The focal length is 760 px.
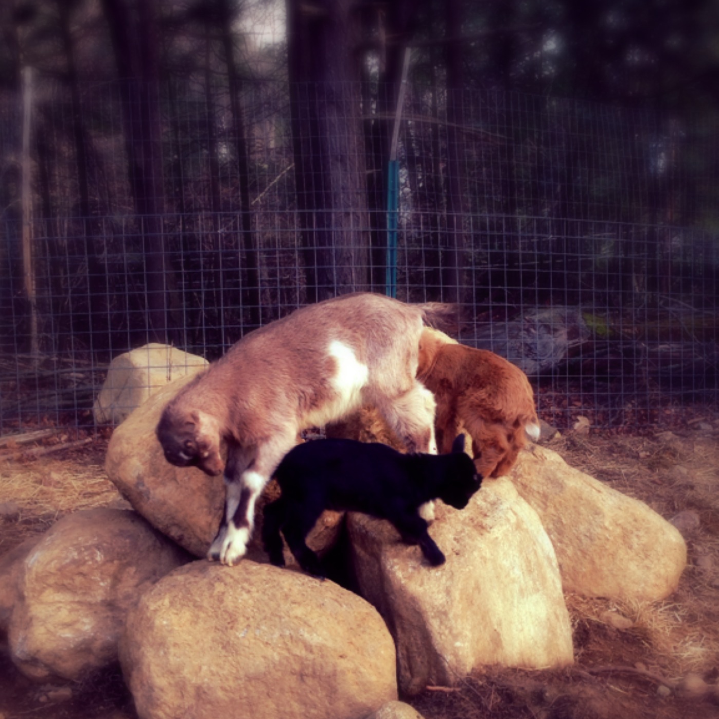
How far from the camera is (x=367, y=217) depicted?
6.61 meters

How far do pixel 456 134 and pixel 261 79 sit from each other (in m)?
2.52

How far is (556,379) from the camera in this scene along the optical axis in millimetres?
7673

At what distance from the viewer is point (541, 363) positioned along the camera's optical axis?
25.0 ft

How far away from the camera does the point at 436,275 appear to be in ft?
22.9

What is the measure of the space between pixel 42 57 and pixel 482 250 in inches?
199

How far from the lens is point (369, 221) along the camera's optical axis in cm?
666

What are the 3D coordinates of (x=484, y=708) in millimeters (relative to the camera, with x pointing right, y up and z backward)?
(476, -1328, -2808)

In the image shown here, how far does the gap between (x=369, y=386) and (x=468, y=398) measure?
1.82ft

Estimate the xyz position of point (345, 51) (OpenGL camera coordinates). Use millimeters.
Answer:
(-114, 2537, -6492)

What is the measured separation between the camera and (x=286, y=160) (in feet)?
24.4

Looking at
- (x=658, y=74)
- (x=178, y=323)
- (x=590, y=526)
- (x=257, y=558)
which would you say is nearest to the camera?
(x=257, y=558)

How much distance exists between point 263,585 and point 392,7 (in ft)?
17.6

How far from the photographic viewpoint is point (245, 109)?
842cm

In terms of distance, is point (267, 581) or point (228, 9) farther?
point (228, 9)

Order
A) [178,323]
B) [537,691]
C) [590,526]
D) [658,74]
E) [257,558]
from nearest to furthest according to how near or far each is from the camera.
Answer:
[537,691] → [257,558] → [590,526] → [658,74] → [178,323]

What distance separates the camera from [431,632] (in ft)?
9.97

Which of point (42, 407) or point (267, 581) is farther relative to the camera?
point (42, 407)

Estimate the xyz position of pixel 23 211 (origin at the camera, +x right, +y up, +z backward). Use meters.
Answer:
(-3.22, 1.41, -7.52)

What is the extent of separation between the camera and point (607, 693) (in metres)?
2.91

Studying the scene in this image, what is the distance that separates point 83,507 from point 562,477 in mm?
3377

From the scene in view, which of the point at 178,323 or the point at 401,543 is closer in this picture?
the point at 401,543

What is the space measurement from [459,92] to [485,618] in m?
5.33
